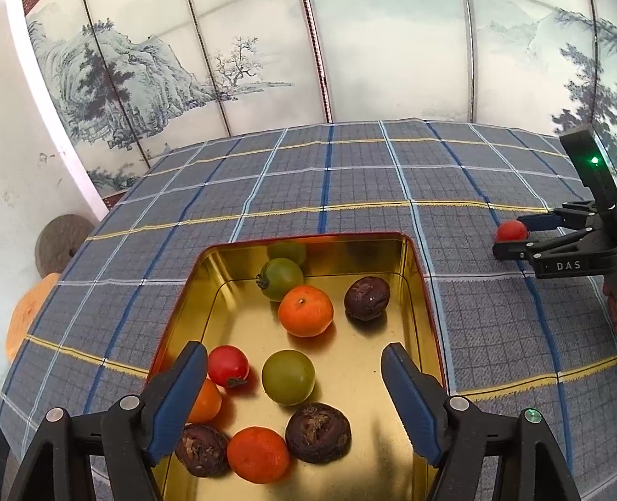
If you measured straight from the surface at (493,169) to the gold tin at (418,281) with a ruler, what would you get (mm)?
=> 313 millimetres
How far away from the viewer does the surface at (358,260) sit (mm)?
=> 233 millimetres
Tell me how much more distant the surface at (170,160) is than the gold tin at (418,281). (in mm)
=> 418 millimetres
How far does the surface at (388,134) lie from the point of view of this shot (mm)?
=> 486 millimetres
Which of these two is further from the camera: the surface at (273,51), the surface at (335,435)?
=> the surface at (273,51)
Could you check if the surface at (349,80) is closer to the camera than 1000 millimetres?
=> yep
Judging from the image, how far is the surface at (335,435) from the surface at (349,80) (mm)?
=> 903 millimetres
